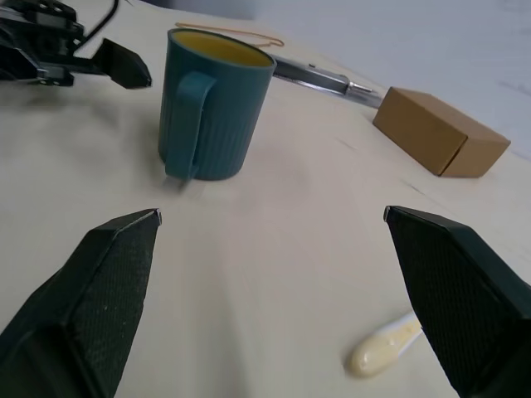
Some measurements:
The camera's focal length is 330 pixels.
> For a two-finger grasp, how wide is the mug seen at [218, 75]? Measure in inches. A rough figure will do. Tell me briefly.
Width-wise, the mug seen at [218, 75] comes in at 3in.
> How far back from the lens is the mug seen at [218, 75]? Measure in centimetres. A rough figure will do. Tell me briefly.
In this image, the depth of the mug seen at [218, 75] is roughly 20cm.
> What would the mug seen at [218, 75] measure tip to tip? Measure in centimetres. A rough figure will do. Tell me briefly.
The real-world length of the mug seen at [218, 75] comes to approximately 11cm.
